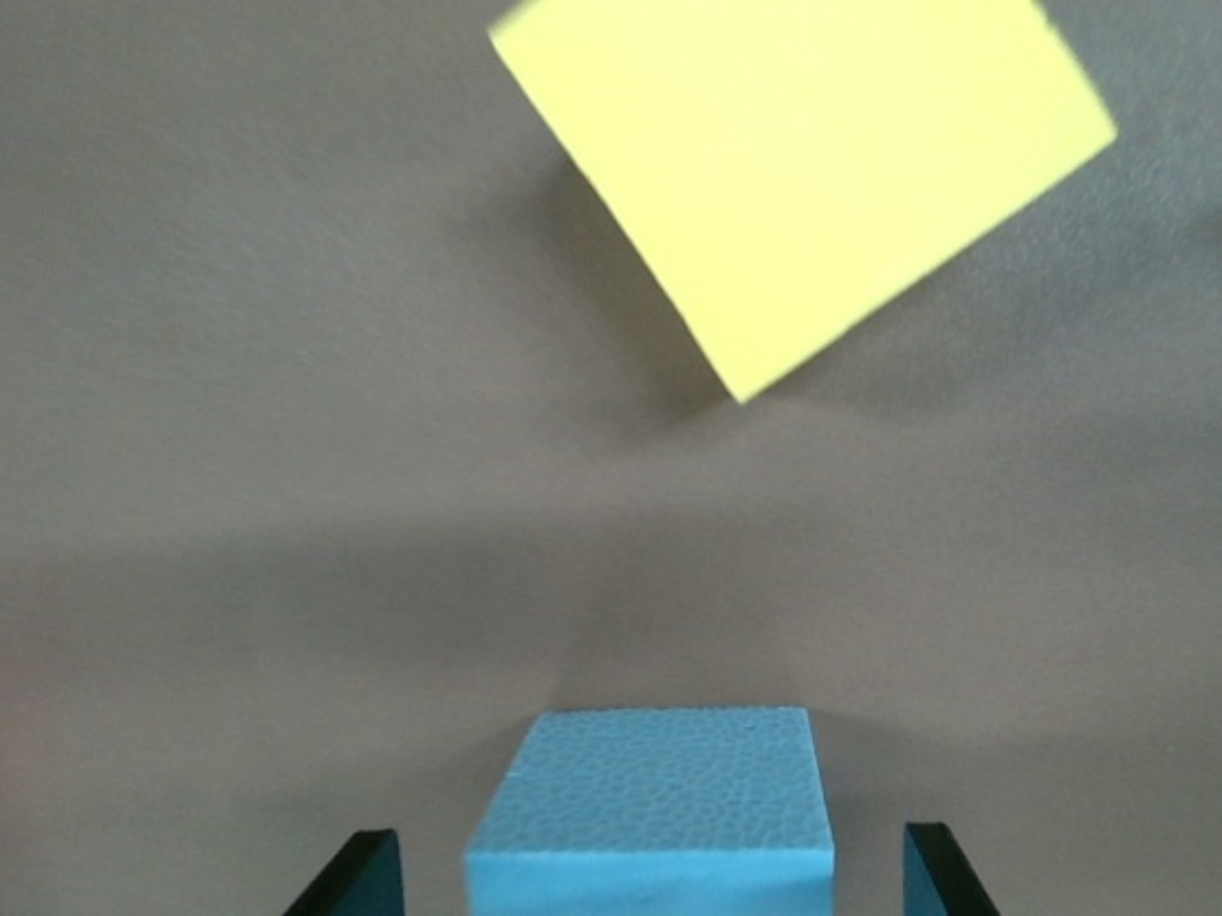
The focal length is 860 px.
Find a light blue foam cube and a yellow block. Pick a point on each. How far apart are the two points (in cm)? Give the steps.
Light blue foam cube: at (648, 859), depth ≈ 13.4 cm
Yellow block: at (795, 155), depth ≈ 11.3 cm
Gap in the image plane ≈ 10.4 cm
Depth gap = 13.4 - 11.3 = 2.1 cm
Straight-line distance = √(gap in the image plane² + depth gap²) = √(10.4² + 2.1²) = 10.6 cm
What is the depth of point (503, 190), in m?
0.17
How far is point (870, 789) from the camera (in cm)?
19.4
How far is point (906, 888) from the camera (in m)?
0.15
